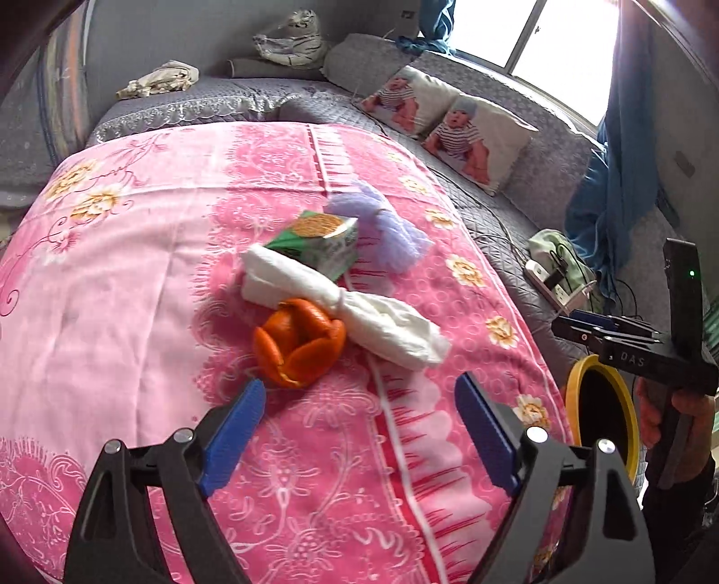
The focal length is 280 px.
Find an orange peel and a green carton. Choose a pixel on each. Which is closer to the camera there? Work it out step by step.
Orange peel: at (299, 344), depth ≈ 17.2 cm
Green carton: at (321, 244), depth ≈ 21.4 cm
Depths: 17.2 < 21.4
Closer to the camera: orange peel
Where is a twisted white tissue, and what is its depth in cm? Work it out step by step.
Pixel: (346, 310)
Opposite edges: (244, 266), (447, 353)
Apparent size = sqrt((447 - 244)^2 + (353 - 266)^2) = 221 px
Physical size ≈ 16.1 cm
Distance = focal length * physical size / apparent size = 280 * 16.1 / 221 = 20.4 cm
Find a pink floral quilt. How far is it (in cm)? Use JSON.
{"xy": [135, 269], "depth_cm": 18.7}
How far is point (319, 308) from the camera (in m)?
0.189
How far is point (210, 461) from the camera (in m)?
0.063
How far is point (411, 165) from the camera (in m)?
0.435
